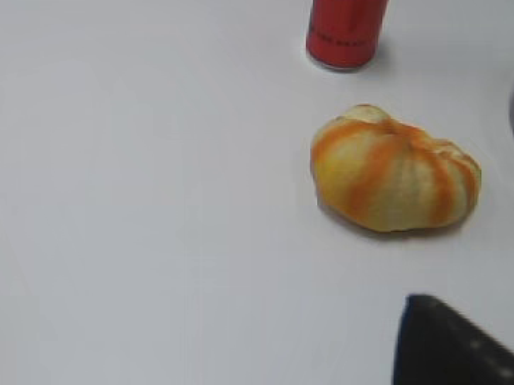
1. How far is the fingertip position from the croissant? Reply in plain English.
The distance separating the croissant from the fingertips is 30.5 centimeters.
